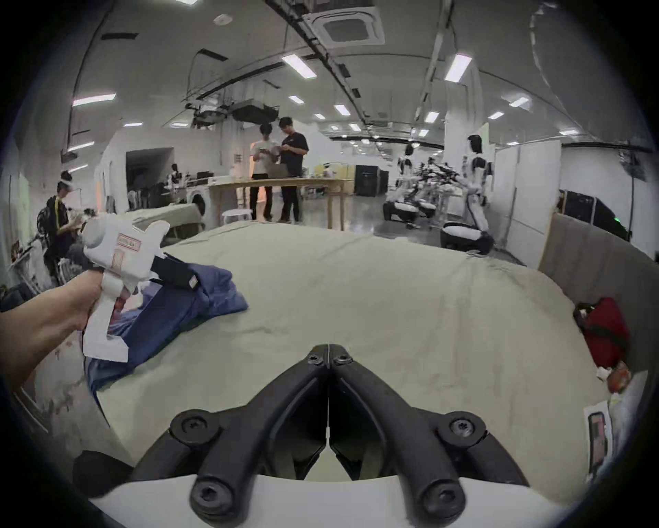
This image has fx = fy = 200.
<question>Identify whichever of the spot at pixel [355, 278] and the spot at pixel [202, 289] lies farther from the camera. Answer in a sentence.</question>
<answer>Between the spot at pixel [355, 278] and the spot at pixel [202, 289], the one lying at greater depth is the spot at pixel [355, 278].</answer>
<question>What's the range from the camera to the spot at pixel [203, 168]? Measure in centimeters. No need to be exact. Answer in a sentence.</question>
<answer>The distance from the camera to the spot at pixel [203, 168] comes out to 581 cm.</answer>
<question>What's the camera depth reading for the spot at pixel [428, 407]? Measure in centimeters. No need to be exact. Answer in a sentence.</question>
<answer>The camera sees the spot at pixel [428, 407] at a depth of 22 cm.</answer>
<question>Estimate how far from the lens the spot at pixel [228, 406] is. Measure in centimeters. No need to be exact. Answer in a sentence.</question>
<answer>From the lens, the spot at pixel [228, 406] is about 21 cm away.</answer>
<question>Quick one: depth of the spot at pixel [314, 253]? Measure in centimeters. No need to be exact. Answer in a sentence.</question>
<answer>The scene depth at the spot at pixel [314, 253] is 76 cm.</answer>
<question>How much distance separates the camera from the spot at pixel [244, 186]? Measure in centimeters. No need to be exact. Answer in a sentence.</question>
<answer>The z-distance from the camera to the spot at pixel [244, 186] is 199 cm.</answer>
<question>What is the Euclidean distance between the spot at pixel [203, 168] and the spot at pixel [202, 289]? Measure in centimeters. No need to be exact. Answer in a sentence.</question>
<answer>Between the spot at pixel [203, 168] and the spot at pixel [202, 289], the distance is 800 cm.</answer>
